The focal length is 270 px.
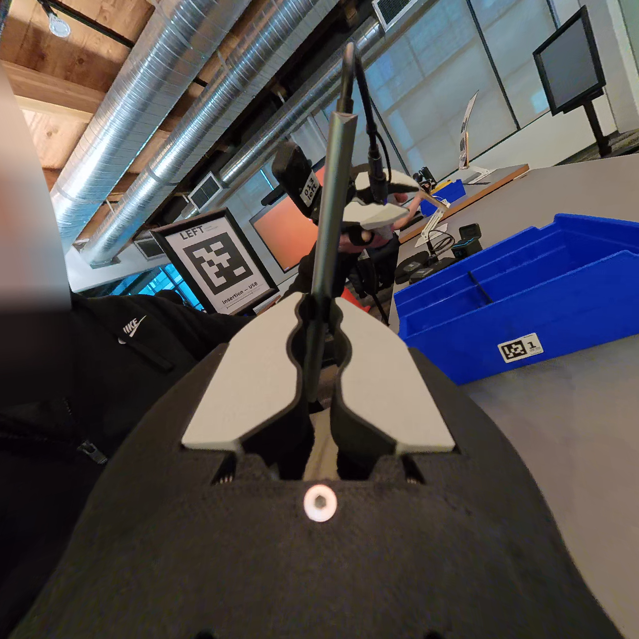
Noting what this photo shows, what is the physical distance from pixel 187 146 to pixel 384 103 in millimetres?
3092

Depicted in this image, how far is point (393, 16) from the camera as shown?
10.333ft

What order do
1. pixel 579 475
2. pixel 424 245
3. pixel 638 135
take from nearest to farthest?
pixel 579 475, pixel 424 245, pixel 638 135

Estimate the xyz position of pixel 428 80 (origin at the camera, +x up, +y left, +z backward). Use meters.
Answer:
(3.562, -1.621, -3.987)

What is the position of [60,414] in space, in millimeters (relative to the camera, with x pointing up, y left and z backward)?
(-105, 288, -298)

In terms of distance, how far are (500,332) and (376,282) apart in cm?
198.6

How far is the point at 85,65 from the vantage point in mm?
2459

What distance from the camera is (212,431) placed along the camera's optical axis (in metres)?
0.065

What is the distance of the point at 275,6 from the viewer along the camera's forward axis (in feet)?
7.863

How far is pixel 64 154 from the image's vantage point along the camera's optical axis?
10.389ft

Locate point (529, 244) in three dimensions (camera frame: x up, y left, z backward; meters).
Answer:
(0.122, -0.343, -0.438)

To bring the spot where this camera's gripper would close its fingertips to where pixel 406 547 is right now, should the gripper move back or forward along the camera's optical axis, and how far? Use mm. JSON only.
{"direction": "back", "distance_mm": 99}

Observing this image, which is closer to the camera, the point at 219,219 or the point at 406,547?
the point at 406,547

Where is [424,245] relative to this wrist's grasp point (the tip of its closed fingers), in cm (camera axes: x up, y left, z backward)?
(36.7, -53.2, -122.1)

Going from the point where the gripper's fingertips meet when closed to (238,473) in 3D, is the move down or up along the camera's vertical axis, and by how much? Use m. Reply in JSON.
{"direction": "down", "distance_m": 0.043}

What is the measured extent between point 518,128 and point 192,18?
4.356 m

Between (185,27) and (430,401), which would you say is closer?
(430,401)

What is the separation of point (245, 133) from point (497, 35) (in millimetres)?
3777

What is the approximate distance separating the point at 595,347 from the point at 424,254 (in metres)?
0.805

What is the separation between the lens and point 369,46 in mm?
3420

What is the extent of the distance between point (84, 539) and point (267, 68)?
380.3 centimetres

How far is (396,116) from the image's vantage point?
167.45 inches

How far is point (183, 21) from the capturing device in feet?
6.687

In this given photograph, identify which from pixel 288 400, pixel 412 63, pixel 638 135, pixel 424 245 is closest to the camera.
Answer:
pixel 288 400

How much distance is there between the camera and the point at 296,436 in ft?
0.242

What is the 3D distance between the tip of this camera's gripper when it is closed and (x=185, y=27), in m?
3.131

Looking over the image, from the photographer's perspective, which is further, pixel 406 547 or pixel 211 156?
pixel 211 156
